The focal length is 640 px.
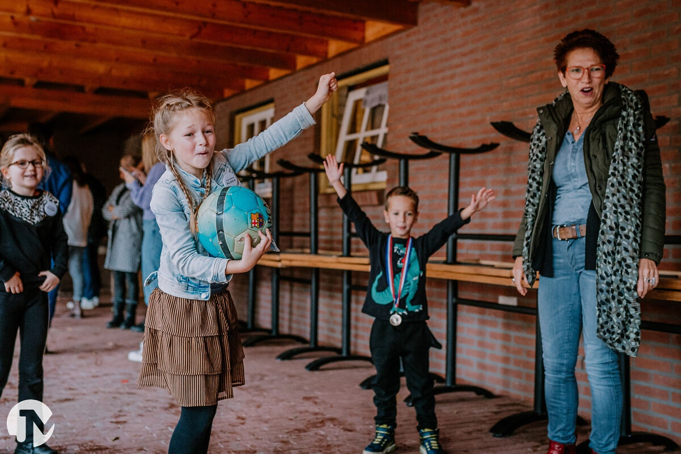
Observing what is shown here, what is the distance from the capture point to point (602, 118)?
7.66 ft

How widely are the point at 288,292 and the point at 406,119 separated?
92.2 inches

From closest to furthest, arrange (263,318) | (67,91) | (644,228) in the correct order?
1. (644,228)
2. (263,318)
3. (67,91)

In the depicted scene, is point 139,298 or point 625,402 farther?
point 139,298

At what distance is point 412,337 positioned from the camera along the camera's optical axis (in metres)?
2.78

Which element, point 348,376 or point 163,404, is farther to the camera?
point 348,376

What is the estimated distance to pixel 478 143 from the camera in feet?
13.6

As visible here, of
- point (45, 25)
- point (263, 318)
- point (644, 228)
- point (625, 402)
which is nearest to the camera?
point (644, 228)

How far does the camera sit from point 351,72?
5.45 metres

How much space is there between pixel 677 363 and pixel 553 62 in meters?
1.76

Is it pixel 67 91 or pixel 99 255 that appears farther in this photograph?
pixel 99 255

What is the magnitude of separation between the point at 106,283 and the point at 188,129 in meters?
9.94

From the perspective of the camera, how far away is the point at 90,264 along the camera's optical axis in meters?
7.54

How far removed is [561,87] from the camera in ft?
11.8

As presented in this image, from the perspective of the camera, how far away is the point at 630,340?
2223 mm

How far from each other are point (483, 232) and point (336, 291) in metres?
1.81

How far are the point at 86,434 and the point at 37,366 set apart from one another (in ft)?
1.73

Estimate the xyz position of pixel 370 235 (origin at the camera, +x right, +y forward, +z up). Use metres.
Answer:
(0.14, 2.94, -0.04)

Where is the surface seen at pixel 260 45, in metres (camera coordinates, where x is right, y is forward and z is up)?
(-0.70, 5.56, 1.59)

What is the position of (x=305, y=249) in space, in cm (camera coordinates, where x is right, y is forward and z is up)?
(-32, 580, -20)

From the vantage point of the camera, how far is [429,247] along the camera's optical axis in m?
2.84

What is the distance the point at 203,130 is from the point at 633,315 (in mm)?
1581

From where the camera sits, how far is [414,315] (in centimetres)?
278
